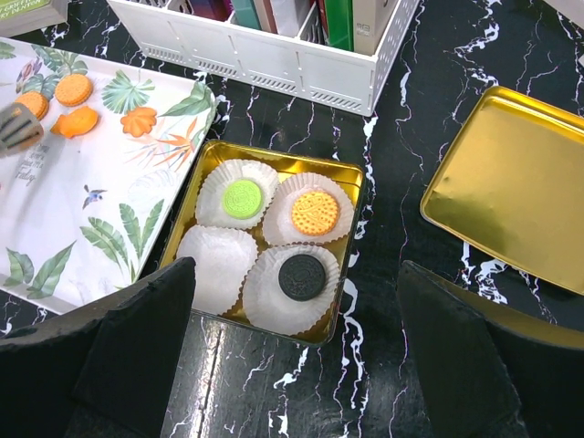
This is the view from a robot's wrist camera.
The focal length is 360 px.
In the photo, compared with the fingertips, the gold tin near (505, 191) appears higher.
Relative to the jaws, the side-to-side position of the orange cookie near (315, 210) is 0.023 meters right.
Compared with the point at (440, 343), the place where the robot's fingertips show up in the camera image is higher.
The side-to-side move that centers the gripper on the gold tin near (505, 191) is 0.218 meters right.
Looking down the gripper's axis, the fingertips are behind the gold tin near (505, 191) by 0.177 meters.
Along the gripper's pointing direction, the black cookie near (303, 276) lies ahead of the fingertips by 0.103 meters.
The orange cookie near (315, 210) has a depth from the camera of 0.368 meters.
